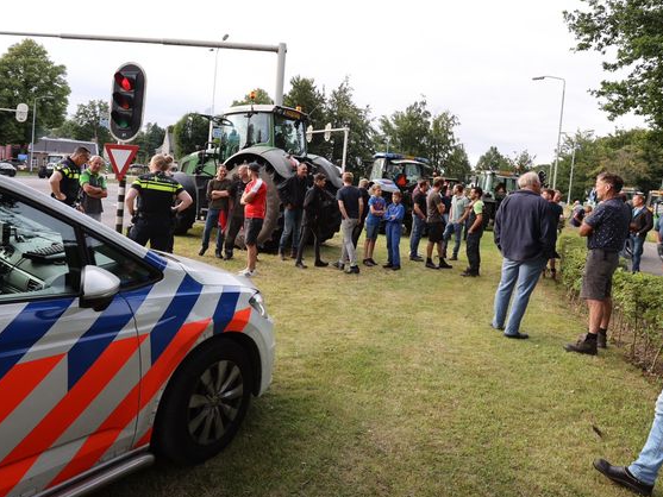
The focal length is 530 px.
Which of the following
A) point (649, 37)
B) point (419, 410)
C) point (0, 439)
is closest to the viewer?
point (0, 439)

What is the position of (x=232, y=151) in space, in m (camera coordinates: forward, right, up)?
(11.53, -2.19, 2.15)

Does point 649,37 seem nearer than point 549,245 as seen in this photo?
No

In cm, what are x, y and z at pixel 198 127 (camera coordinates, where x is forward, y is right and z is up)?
(4356, -1121, 1016)

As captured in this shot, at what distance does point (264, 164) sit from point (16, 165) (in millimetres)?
55844

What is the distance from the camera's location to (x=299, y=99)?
43634 millimetres

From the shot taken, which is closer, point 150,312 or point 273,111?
point 150,312

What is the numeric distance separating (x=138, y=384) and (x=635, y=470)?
9.55 ft

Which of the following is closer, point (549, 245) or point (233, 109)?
point (549, 245)

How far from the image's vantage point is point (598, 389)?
4.94 m

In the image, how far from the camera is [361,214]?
10.1m

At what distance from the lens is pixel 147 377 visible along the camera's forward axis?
8.43ft

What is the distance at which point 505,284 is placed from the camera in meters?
6.51

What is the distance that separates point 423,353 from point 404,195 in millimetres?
12074

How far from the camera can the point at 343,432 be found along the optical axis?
3634 millimetres

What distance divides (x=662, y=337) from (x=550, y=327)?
1495 mm

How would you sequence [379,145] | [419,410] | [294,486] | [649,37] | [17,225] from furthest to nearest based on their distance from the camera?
[379,145] → [649,37] → [419,410] → [294,486] → [17,225]

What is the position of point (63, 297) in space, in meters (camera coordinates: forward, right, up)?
(2.22, -1.16, -0.21)

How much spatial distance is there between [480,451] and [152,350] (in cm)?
229

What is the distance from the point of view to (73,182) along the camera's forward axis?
7364mm

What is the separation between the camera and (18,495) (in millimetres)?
2062

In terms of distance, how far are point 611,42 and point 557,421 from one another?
16973 mm

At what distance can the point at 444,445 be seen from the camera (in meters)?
3.61
